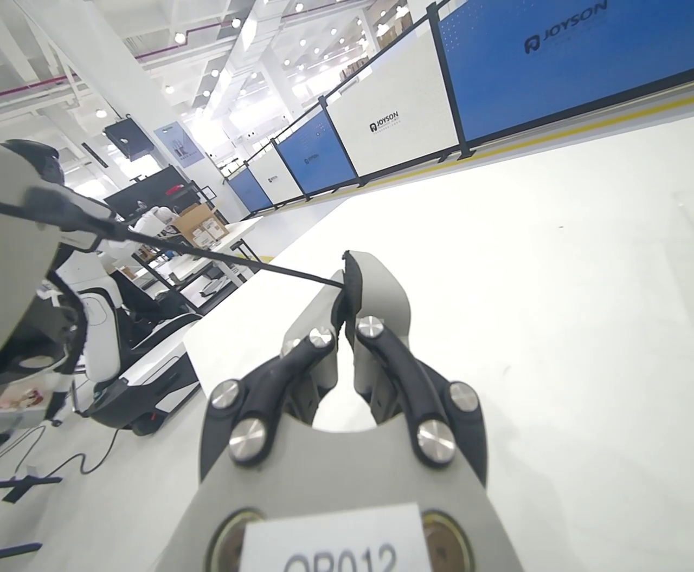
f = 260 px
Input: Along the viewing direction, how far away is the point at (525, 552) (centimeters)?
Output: 11.0
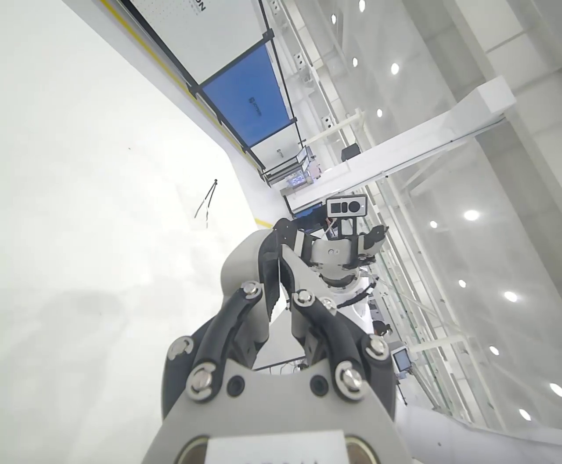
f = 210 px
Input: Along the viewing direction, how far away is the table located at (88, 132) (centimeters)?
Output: 23.0
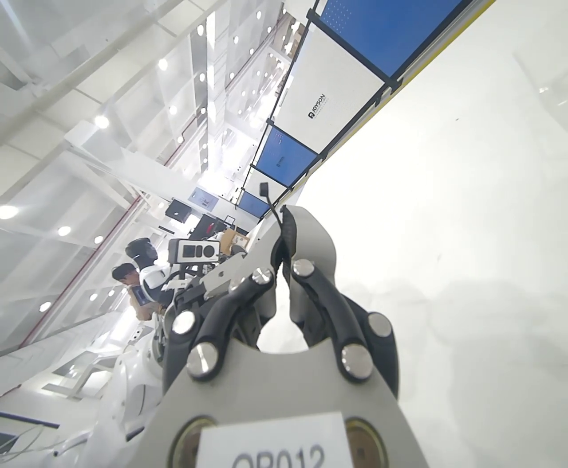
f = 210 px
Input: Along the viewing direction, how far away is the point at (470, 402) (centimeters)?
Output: 11.1
